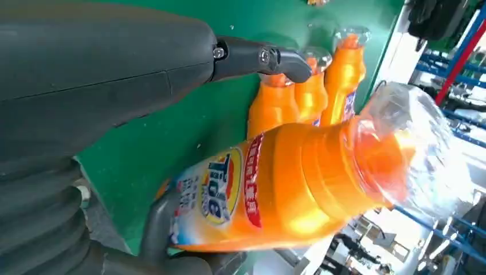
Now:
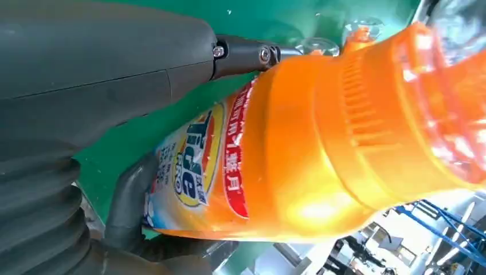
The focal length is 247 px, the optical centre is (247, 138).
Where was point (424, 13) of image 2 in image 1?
[406, 18]
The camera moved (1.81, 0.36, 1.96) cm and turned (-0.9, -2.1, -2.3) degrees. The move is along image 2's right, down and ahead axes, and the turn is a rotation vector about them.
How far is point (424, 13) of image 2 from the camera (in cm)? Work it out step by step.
Match in image 1: (406, 18)
Lens distortion: small
Without the rotation = (406, 18) rotated by (0.9, 2.1, 2.3) degrees = (425, 17)
Shift in y = 17 - 13 = 4 px, too small to triangulate
Depth ≈ 71.8 cm
